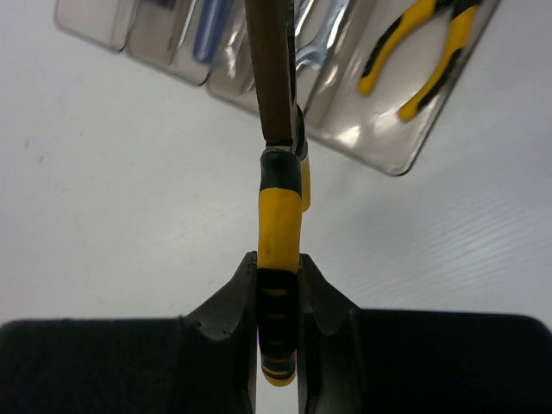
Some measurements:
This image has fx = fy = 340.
<question>How much distance lies between the containers at (392, 142) and the spot at pixel (254, 356), point to point, in cm? Round it.</question>
<answer>About 22 centimeters.</answer>
<question>How much distance lies between the spot at pixel (222, 194) and the spot at pixel (448, 50), point to point, in cm? Round it.</question>
<answer>About 22 centimeters.</answer>
<question>How much distance lies between the spot at pixel (343, 178) and the spot at pixel (286, 247), point to point, in cm? Round it.</question>
<answer>About 18 centimeters.</answer>
